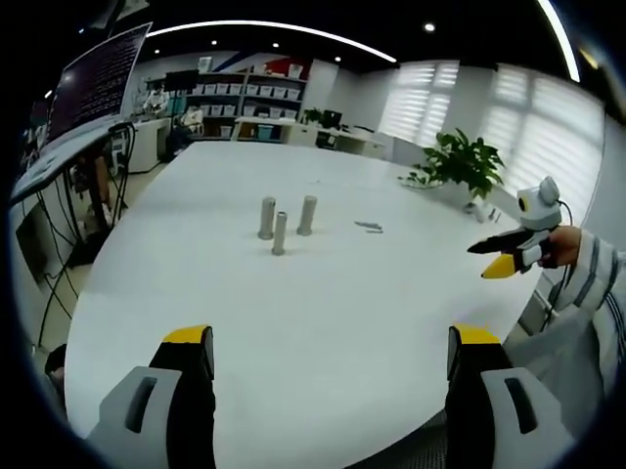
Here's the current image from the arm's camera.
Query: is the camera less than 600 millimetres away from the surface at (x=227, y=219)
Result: Yes
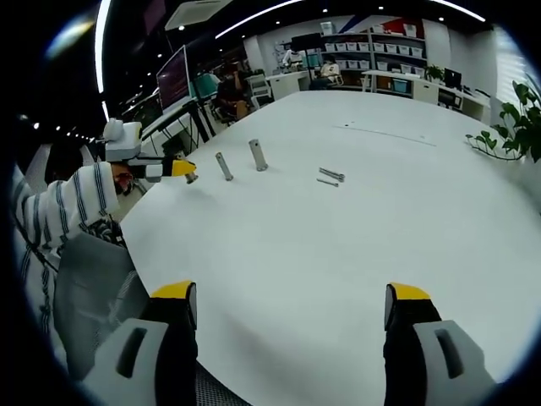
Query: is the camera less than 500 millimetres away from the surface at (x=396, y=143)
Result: Yes
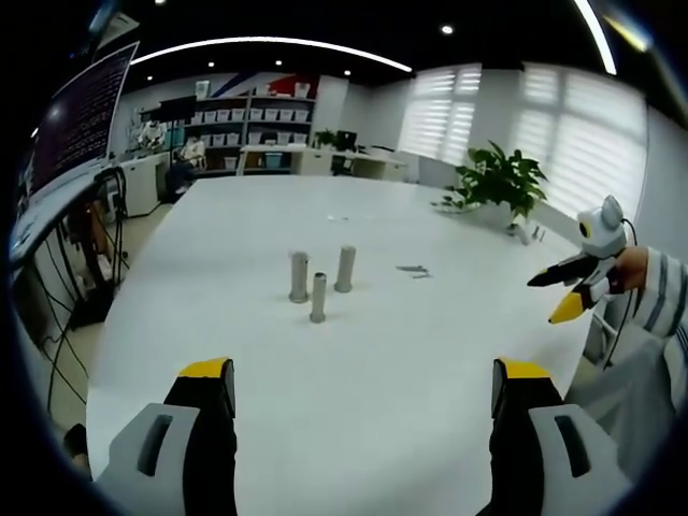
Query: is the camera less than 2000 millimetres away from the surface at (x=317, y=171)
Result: No
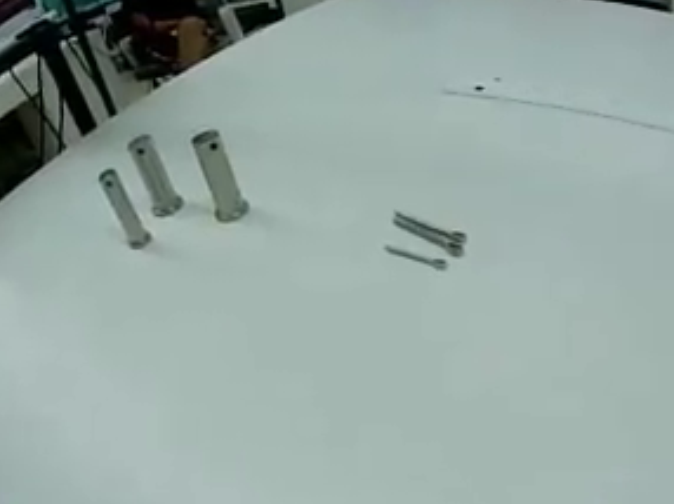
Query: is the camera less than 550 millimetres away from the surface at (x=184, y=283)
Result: Yes
